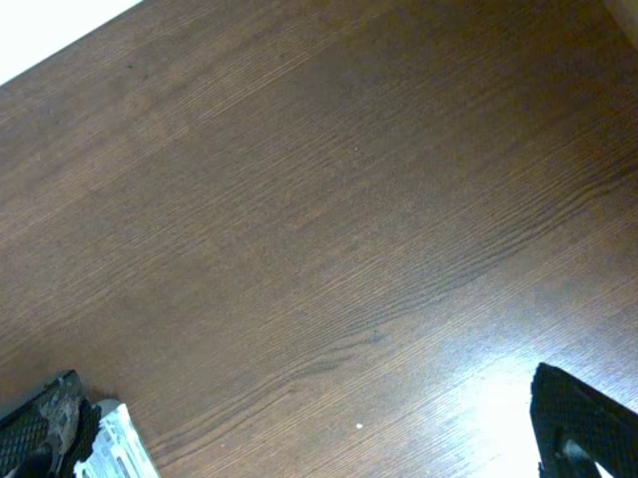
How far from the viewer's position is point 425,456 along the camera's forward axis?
0.414 m

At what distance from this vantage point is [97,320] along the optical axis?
0.410 metres

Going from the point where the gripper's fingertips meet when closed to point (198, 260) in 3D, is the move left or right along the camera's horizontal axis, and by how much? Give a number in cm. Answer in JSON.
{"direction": "left", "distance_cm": 11.3}

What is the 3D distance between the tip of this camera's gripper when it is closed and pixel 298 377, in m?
0.335

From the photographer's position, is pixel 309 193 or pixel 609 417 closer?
pixel 609 417

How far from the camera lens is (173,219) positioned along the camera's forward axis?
42.1cm

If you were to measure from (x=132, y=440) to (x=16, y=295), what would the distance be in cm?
18.5

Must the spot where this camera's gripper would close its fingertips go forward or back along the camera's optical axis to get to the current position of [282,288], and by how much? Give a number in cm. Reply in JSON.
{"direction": "forward", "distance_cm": 32.5}

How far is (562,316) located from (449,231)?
0.442 ft

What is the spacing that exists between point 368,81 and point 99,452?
0.412 meters

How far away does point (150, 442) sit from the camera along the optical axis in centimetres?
40.3

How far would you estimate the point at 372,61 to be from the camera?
44.2 centimetres

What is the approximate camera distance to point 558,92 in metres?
0.447

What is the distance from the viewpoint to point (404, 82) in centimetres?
44.2

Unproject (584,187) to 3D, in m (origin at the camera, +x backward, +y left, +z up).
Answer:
(-0.440, -0.261, 0.050)

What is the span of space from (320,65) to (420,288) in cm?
24.5

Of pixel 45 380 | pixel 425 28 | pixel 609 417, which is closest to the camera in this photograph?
pixel 609 417

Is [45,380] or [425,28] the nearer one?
[45,380]

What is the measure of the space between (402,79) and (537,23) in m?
0.152

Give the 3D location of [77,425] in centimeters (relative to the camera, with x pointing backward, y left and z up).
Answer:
(-8.5, 5.0, -3.8)

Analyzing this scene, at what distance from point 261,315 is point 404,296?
0.460 ft

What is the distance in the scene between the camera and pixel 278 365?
1.359ft

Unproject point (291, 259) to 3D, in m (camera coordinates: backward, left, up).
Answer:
(-0.423, 0.027, -0.020)

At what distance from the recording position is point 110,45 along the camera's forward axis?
0.433m

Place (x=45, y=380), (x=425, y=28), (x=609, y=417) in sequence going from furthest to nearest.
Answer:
(x=425, y=28) → (x=45, y=380) → (x=609, y=417)

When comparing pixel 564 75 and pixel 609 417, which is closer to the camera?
pixel 609 417

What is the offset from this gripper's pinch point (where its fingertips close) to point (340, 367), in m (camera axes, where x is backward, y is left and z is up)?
(-0.322, -0.027, -0.089)
